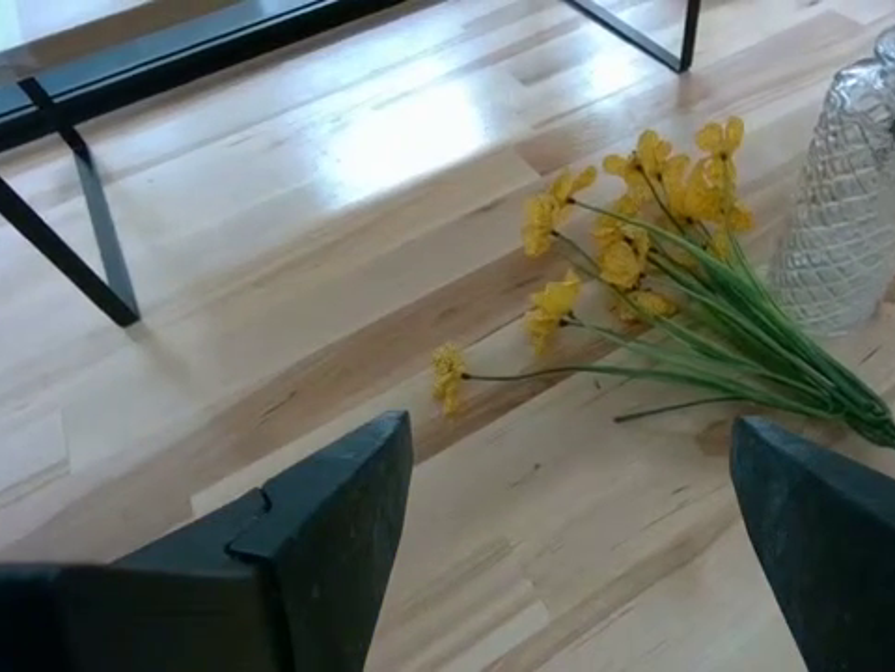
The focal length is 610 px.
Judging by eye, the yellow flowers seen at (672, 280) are 13 inches from the camera.
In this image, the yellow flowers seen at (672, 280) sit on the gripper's right.
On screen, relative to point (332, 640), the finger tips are higher.
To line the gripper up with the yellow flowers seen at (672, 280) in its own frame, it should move 3 inches right and 1 inch down.
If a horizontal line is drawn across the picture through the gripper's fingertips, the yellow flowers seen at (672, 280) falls above it.
